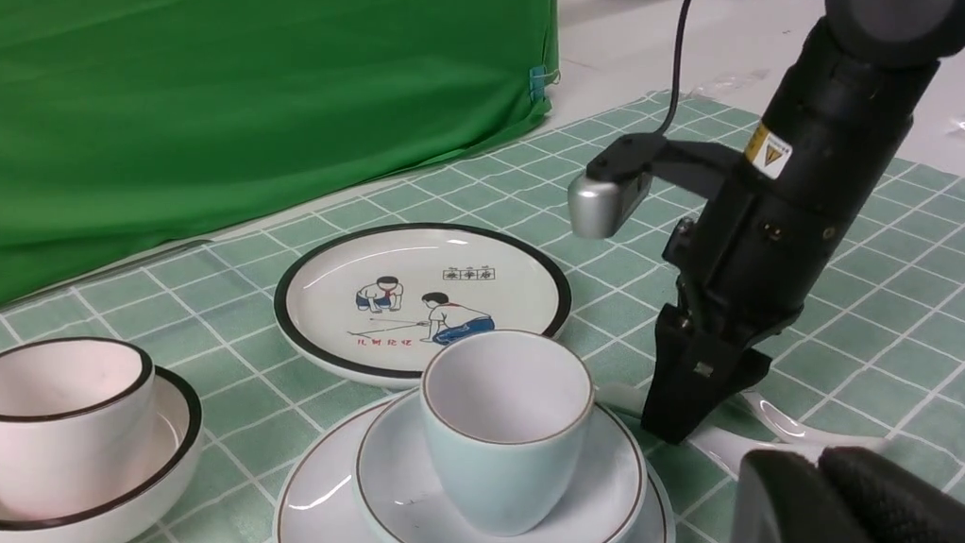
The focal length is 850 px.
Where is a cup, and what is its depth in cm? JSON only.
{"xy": [507, 388], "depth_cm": 38.8}
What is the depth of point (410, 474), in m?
0.410
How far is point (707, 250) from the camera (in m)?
0.401
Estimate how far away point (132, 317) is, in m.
0.558
